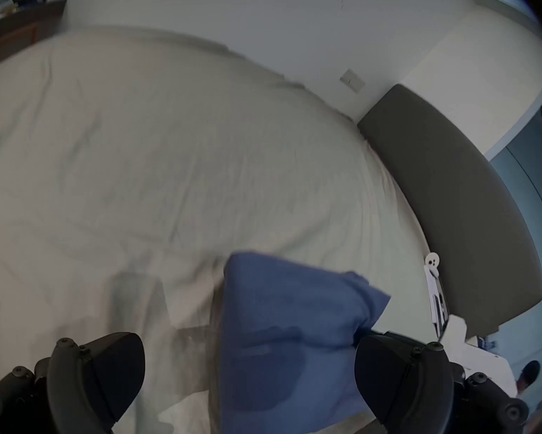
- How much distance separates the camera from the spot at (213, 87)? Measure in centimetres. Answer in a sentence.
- The distance from the camera to the spot at (213, 87) is 43.4 centimetres.
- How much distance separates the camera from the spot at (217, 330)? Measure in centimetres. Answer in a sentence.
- The distance from the camera to the spot at (217, 330) is 14.9 centimetres.
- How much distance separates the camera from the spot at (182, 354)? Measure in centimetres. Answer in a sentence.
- The distance from the camera to the spot at (182, 354) is 12.2 centimetres.
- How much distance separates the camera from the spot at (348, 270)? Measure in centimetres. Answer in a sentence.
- The distance from the camera to the spot at (348, 270) is 29.9 centimetres.
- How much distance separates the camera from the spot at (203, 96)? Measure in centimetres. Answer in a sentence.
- The distance from the camera to the spot at (203, 96) is 37.7 centimetres.
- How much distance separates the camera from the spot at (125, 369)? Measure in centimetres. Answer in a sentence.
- The distance from the camera to the spot at (125, 369) is 4.9 centimetres.
